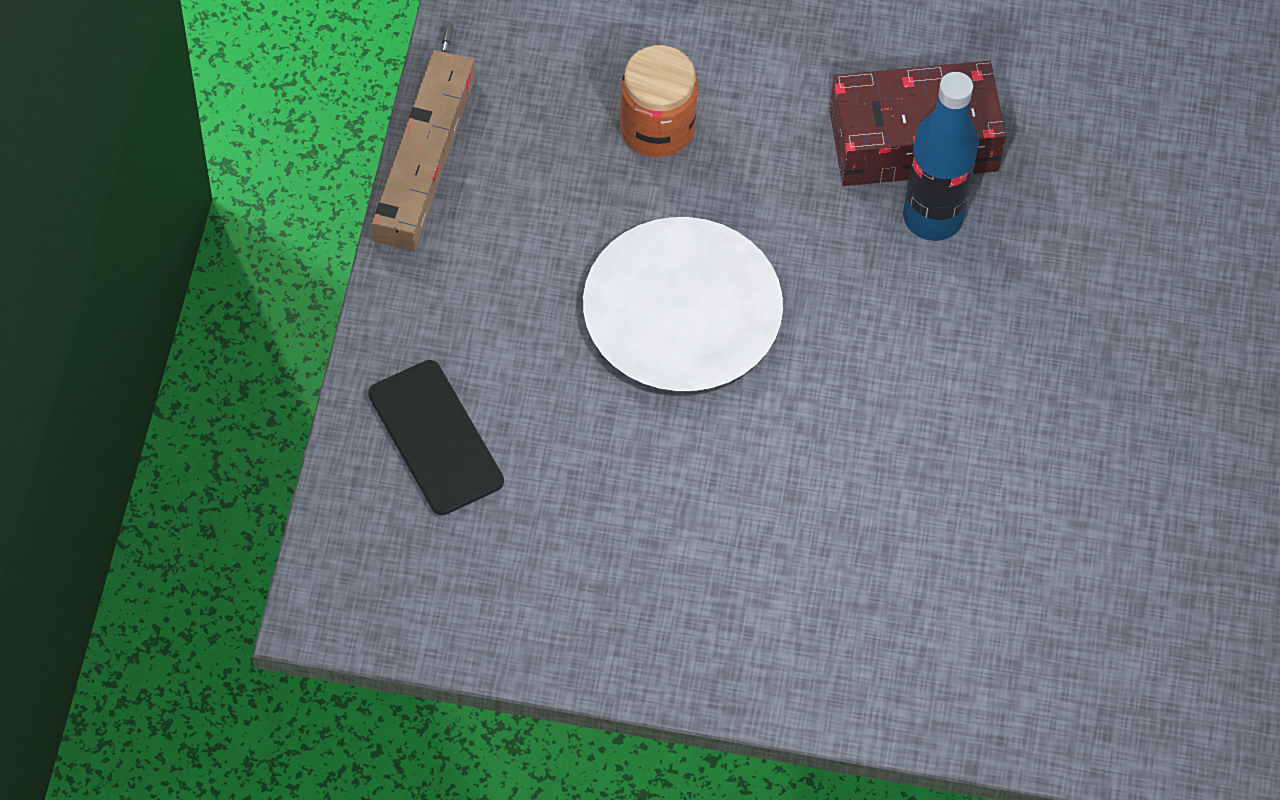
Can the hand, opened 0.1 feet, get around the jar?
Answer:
No
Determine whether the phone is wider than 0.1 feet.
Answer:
Yes
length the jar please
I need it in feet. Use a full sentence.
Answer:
The actual length of the jar is close to 0.4 feet.
